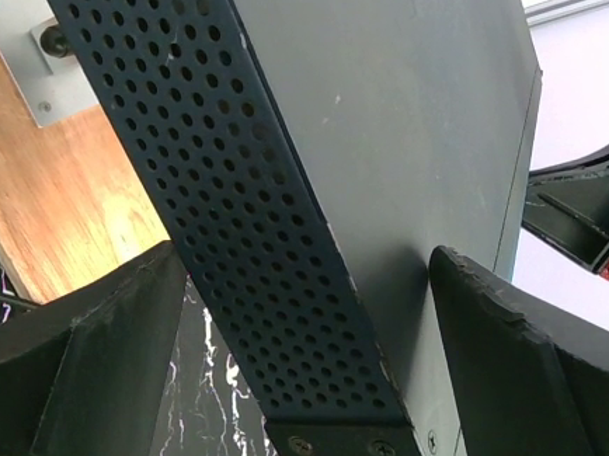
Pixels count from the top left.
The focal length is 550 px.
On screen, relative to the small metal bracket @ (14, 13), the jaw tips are lower.
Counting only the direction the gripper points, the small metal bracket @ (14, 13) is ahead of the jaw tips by 265 mm.
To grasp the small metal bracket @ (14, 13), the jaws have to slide left.
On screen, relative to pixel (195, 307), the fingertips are higher.
